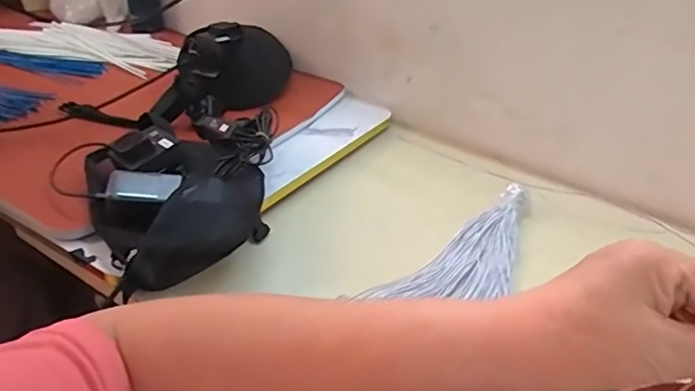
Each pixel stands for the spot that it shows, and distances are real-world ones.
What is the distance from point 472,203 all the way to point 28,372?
65.5cm

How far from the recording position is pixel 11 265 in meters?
0.957

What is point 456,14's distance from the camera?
36.39 inches

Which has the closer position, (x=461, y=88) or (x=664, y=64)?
(x=664, y=64)

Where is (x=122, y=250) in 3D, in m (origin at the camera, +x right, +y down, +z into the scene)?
(-0.243, 0.059, 0.599)

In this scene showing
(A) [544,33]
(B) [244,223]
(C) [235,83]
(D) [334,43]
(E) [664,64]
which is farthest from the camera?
(D) [334,43]

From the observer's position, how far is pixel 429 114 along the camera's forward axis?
1016 mm

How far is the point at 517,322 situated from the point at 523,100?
2.467 ft

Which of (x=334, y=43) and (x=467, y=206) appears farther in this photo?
(x=334, y=43)

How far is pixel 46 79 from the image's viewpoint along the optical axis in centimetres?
110.8

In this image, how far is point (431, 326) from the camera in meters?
0.248

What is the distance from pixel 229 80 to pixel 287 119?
0.123 meters

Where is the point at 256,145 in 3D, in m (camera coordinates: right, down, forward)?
(-0.126, -0.069, 0.770)

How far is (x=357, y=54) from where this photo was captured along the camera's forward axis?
120.8cm

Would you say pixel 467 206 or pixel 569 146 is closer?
pixel 467 206

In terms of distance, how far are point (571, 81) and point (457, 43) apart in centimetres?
19.7

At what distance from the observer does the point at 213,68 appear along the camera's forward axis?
3.039ft

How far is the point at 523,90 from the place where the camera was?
3.013 ft

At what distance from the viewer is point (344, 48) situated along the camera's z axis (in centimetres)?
119.4

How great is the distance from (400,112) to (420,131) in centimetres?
5.2

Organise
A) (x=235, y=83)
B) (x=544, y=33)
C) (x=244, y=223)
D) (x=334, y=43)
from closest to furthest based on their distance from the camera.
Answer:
(x=244, y=223), (x=544, y=33), (x=235, y=83), (x=334, y=43)

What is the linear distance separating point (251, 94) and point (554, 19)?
0.513 meters

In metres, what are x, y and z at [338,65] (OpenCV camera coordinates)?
(-0.020, -0.284, 1.226)
